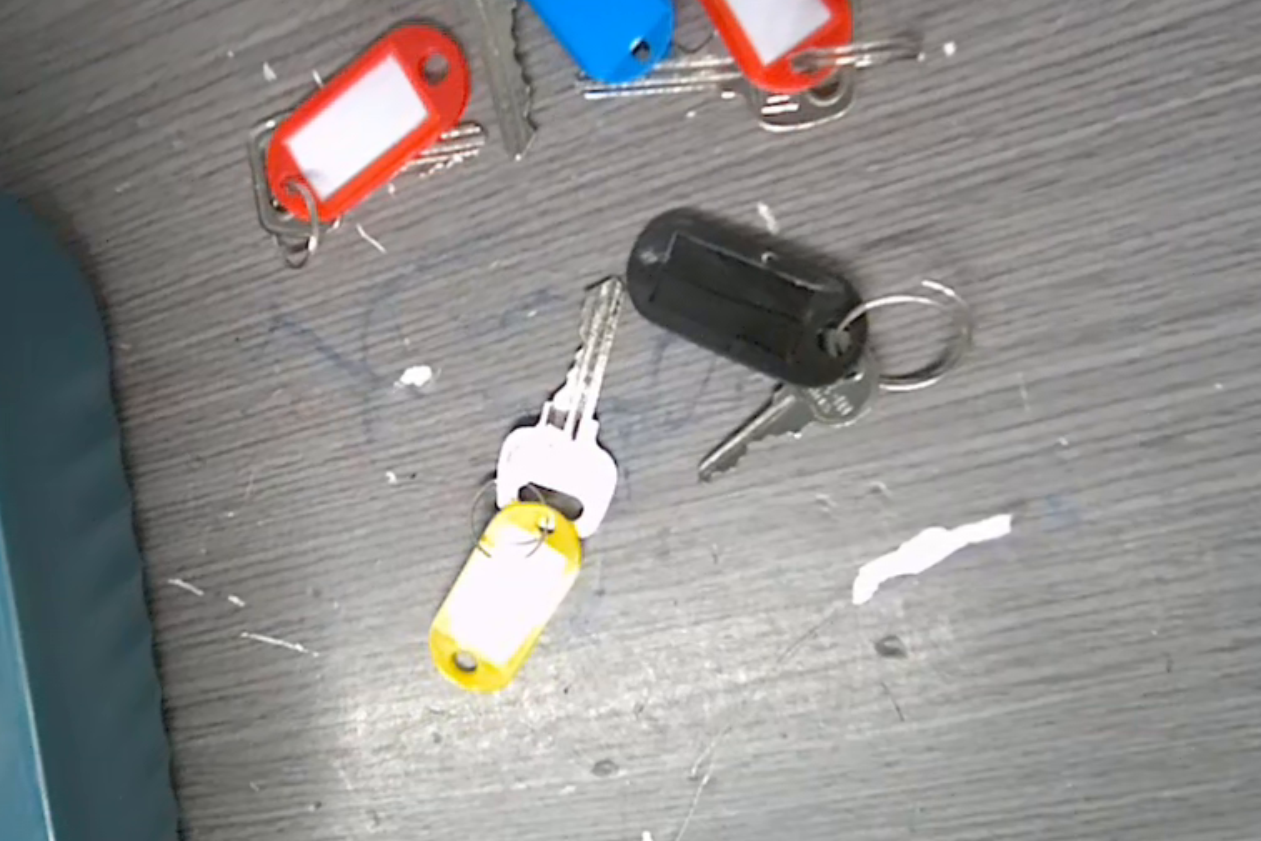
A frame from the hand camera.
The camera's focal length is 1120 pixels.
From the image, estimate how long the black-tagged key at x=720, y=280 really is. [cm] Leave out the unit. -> 5
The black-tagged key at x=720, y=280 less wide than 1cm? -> Nope
